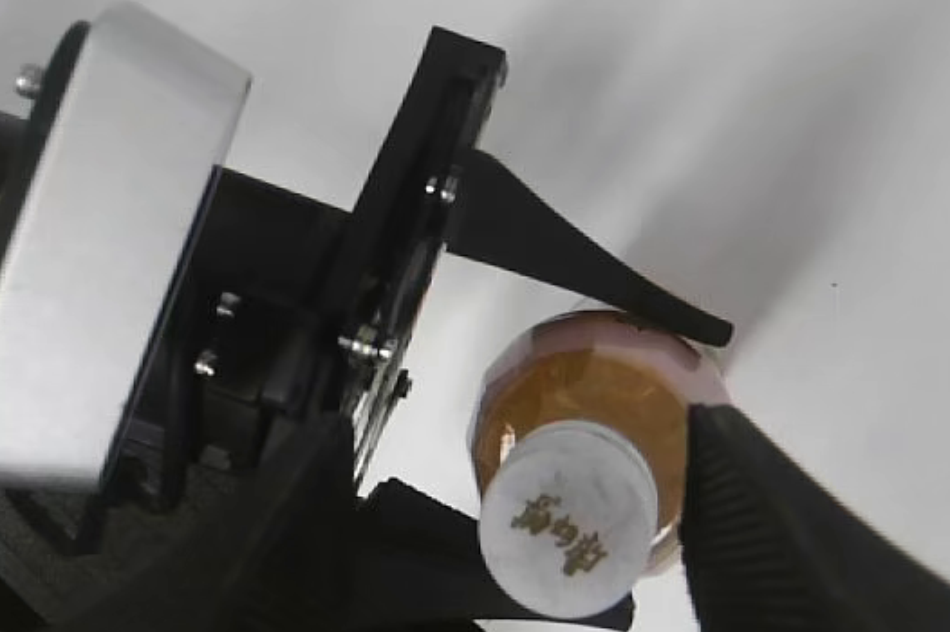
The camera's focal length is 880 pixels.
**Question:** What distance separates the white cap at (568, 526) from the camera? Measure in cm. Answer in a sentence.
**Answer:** From the lens, the white cap at (568, 526) is about 14.9 centimeters away.

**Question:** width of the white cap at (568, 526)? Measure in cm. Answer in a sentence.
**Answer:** The span of the white cap at (568, 526) from edge to edge is 2.9 centimeters.

